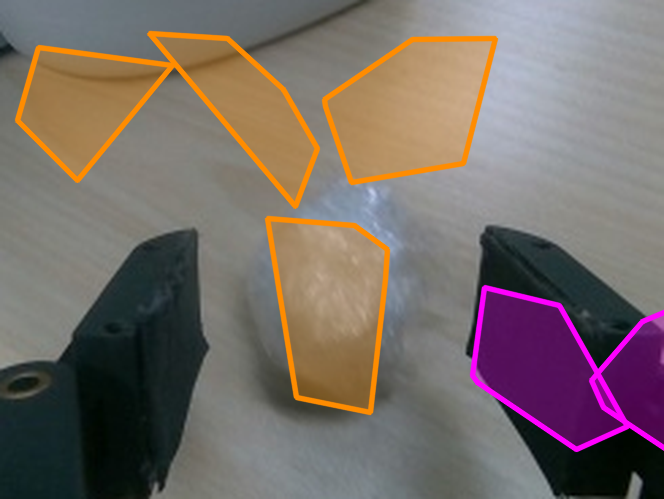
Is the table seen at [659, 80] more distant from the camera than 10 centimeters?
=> yes
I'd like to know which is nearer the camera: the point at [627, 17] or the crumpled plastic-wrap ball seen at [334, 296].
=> crumpled plastic-wrap ball seen at [334, 296]
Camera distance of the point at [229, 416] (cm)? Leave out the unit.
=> 12.2
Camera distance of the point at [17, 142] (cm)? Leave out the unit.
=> 16.1
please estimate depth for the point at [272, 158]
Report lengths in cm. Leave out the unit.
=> 16.4
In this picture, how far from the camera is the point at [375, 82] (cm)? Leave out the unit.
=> 18.5
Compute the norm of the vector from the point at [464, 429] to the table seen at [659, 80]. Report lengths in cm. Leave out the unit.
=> 13.8
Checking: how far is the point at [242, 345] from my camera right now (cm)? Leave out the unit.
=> 13.1
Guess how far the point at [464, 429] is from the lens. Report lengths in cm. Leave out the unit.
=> 12.4
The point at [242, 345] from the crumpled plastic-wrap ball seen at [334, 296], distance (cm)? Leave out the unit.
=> 4.2
